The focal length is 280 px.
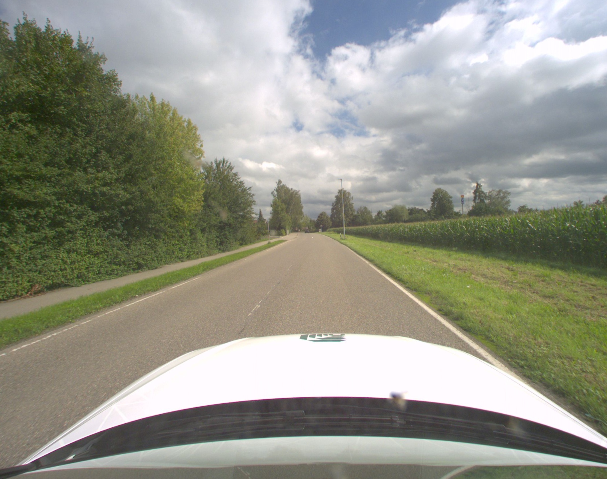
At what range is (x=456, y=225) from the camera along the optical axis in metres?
17.5

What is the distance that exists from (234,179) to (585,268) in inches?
1117

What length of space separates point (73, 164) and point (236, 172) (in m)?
20.2

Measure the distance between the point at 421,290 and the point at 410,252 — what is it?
33.3 ft

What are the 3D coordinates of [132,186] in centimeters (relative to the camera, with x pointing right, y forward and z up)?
(-847, 1424, 262)

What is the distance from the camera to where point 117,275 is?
1344cm

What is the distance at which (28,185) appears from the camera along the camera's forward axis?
9483mm

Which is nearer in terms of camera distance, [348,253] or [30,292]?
[30,292]

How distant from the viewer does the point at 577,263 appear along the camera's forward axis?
9365 millimetres

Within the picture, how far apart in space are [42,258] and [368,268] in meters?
11.4

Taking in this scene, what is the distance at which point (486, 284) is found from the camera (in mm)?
6828

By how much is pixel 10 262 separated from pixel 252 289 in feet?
26.4

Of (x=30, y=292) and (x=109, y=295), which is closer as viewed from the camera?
(x=109, y=295)

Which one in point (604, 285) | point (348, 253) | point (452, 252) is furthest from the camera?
point (348, 253)

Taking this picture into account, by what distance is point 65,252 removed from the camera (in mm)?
10921

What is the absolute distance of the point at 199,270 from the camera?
1120 cm

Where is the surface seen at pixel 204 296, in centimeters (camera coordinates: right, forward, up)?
(-234, 683, -134)

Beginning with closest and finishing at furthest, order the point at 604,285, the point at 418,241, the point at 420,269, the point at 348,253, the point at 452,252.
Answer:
the point at 604,285 → the point at 420,269 → the point at 452,252 → the point at 348,253 → the point at 418,241

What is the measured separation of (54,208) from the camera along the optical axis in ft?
33.0

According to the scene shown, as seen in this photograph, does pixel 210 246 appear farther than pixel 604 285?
Yes

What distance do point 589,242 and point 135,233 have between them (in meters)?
18.7

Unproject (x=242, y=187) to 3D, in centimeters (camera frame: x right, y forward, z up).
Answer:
(-665, 3058, 566)

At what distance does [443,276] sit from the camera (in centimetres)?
779
